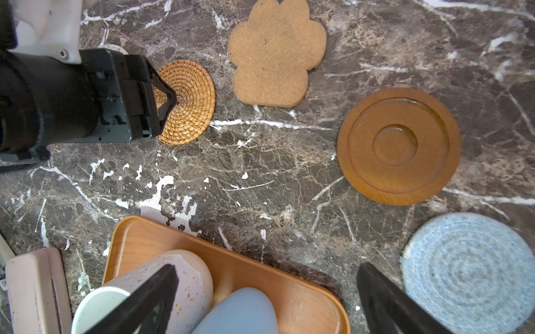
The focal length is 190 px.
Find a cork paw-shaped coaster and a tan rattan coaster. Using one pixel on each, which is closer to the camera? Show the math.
Cork paw-shaped coaster: at (277, 43), depth: about 22.0 cm
Tan rattan coaster: at (184, 74), depth: about 24.9 cm
Compare the depths: 22.0 < 24.9
Closer to the camera: cork paw-shaped coaster
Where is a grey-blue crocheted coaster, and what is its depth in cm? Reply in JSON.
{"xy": [469, 261], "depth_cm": 17.4}
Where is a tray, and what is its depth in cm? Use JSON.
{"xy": [309, 310], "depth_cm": 20.4}
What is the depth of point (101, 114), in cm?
15.3
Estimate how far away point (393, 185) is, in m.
0.186
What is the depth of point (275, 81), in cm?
21.8
